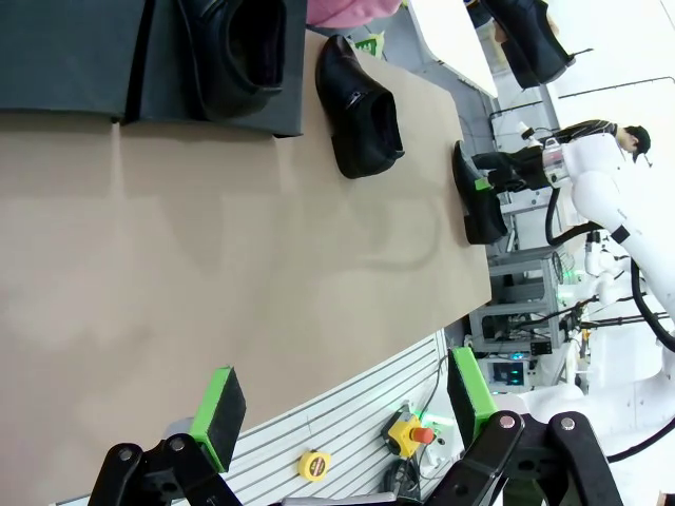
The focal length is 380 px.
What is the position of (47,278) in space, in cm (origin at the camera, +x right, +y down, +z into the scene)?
(-27.7, 1.8, 29.3)

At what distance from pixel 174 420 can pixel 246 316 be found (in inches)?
6.02

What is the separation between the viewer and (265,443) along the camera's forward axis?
0.606 m

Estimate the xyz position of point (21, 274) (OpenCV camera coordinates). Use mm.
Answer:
(-298, 14, 273)

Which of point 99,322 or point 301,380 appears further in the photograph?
point 301,380

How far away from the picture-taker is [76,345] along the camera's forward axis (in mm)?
307

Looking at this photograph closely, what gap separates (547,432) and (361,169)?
537mm

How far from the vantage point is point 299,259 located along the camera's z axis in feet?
1.737

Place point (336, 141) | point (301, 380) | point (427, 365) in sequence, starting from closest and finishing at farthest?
point (301, 380) < point (336, 141) < point (427, 365)

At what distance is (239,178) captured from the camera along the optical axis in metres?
0.472

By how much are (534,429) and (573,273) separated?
3.402 metres

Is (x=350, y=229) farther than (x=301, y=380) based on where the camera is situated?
Yes

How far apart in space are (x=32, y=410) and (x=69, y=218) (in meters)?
0.193

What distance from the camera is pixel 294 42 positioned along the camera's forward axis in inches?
17.22

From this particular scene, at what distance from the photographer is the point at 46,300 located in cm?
29.0

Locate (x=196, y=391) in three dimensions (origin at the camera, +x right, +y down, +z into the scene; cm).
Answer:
(-15.9, 14.8, 39.4)

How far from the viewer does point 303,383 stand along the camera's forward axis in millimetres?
506

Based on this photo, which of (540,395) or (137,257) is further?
(540,395)

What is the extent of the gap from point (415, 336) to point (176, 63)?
0.601 m

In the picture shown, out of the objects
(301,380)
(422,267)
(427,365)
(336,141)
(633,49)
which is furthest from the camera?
(633,49)

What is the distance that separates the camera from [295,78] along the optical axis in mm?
448

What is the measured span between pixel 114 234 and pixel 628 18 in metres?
4.943

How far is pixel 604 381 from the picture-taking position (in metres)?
2.626
